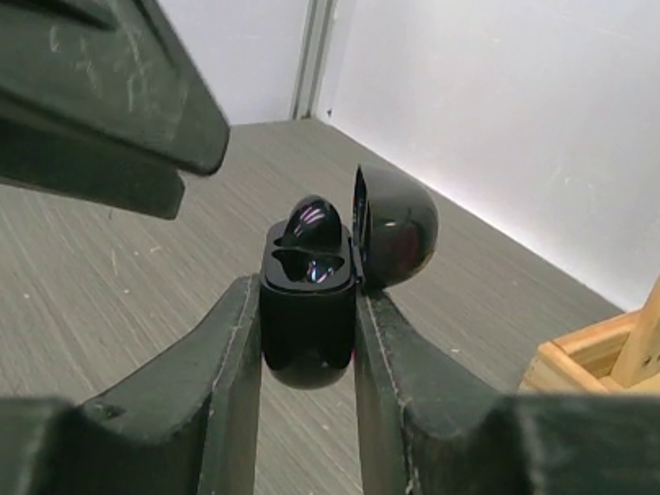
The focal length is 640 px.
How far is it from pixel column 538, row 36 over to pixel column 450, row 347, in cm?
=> That's roughly 36.3 cm.
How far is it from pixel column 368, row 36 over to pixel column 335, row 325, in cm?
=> That's roughly 79.8 cm.
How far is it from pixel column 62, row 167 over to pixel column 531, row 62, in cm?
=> That's roughly 60.3 cm.
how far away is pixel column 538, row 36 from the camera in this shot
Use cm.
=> Pixel column 538, row 36 sits about 67.7 cm away.
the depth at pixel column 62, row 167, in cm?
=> Close to 19.7 cm.
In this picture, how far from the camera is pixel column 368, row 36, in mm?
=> Roughly 868 mm from the viewpoint.
